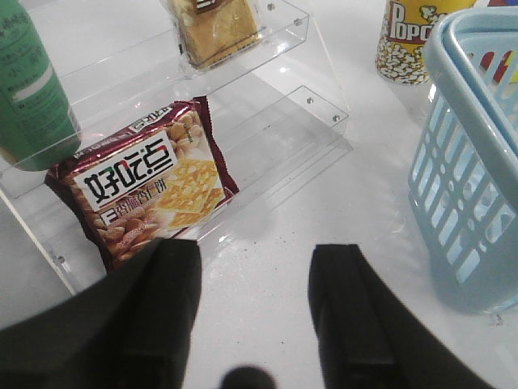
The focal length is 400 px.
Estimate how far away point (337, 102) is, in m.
0.540
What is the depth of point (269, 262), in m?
0.391
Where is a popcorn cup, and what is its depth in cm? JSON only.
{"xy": [409, 19], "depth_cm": 48.9}
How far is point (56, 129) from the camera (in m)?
0.313
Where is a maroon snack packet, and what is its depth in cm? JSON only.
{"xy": [155, 180], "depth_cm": 34.0}
